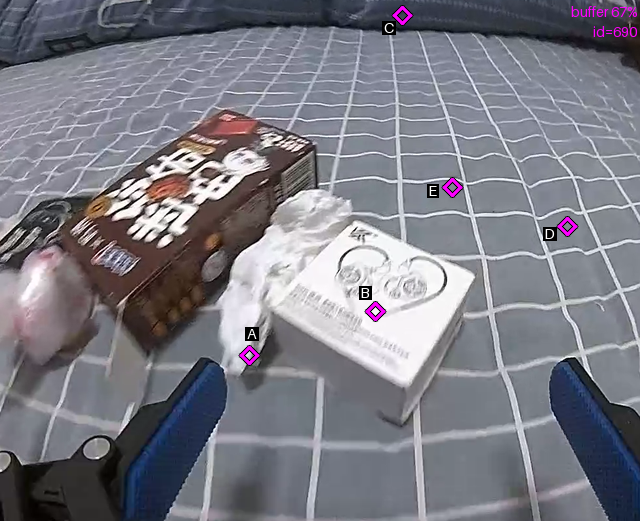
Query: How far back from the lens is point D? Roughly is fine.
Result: approx. 25 cm
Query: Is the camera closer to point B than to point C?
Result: yes
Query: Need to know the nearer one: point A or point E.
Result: point A
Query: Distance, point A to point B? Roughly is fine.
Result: approx. 6 cm
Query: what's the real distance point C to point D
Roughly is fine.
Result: approx. 52 cm
